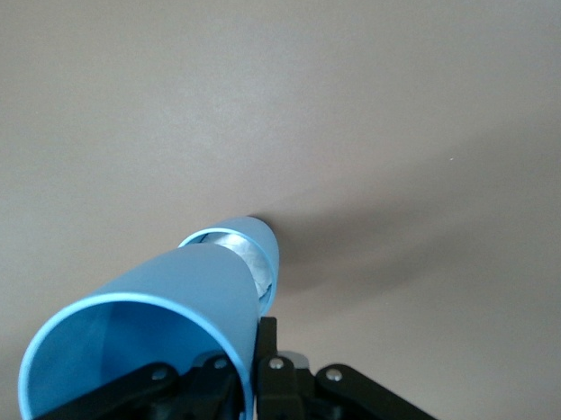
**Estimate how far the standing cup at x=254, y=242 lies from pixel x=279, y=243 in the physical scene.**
About 0.086 m

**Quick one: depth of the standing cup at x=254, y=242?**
About 0.263 m

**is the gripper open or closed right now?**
closed on a cup's wall

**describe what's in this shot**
Black gripper fingers pinch the wall of a light blue cup, with a second blue cup partly hidden behind it on a plain grey surface.

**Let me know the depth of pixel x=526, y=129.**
About 0.305 m

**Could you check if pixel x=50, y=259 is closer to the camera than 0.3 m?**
No

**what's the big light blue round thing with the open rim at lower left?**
a cup

